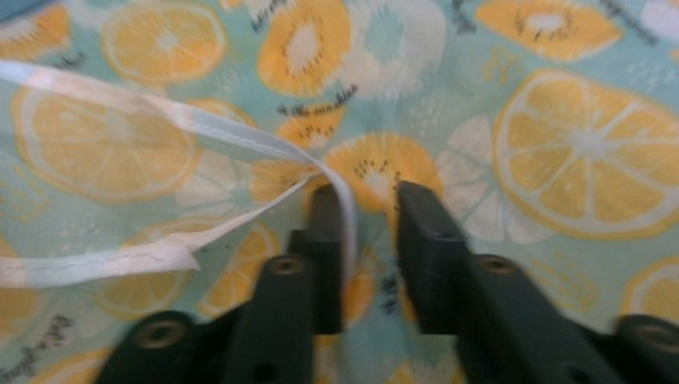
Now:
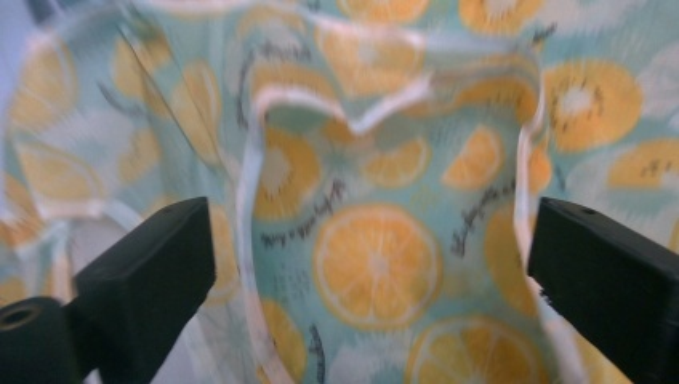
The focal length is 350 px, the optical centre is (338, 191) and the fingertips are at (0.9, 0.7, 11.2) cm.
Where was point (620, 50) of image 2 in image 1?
[419, 123]
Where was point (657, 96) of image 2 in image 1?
[457, 188]
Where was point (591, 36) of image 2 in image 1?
[391, 101]
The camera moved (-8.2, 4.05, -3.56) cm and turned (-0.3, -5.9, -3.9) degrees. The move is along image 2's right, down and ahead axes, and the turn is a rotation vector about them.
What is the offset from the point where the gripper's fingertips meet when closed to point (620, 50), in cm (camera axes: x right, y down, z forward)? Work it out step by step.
In image 1: (419, 123)
Lens distortion: small
Corrected for the turn = (419, 123) rotated by (0.3, 5.9, 3.9) degrees = (463, 126)
Disparity in x = 463 - 620 = -157 px
Pixels from centre = 463 - 338 = 125 px
Depth = (focal length * move right - pixels from centre * move ahead) / disparity = (350 * (-8.2) - 125 * (-3.56)) / (-157) = (-2870 - (-445)) / (-157) = -2425 / (-157) = 15.4 cm
Right of the camera: about 12.6 cm
Down from the camera: about -6.3 cm
Offset = (right, down, depth) - fingertips = (12.6, -6.3, 15.4) - (0.9, 0.7, 11.2) = (11.7, -7.0, 4.2) cm
Between the fingers? no
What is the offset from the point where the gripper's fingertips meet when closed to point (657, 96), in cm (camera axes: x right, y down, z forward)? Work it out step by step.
In image 1: (457, 188)
Lens distortion: small
Corrected for the turn = (457, 188) rotated by (0.3, 5.9, 3.9) degrees = (499, 196)
Disparity in x = 499 - 657 = -158 px
Pixels from centre = 499 - 338 = 161 px
Depth = (focal length * move right - pixels from centre * move ahead) / disparity = (350 * (-8.2) - 161 * (-3.56)) / (-158) = (-2870 - (-573.16)) / (-158) = -2296.84 / (-158) = 14.5 cm
Right of the camera = (x - centre x) * depth / focal length = (657 - 338) * 14.5 / 350 = 13.2 cm
Down from the camera = (y - centre y) * depth / focal length = (96 - 191) * 14.5 / 350 = -3.9 cm
Offset = (right, down, depth) - fingertips = (13.2, -3.9, 14.5) - (0.9, 0.7, 11.2) = (12.3, -4.6, 3.3) cm
Between the fingers? no
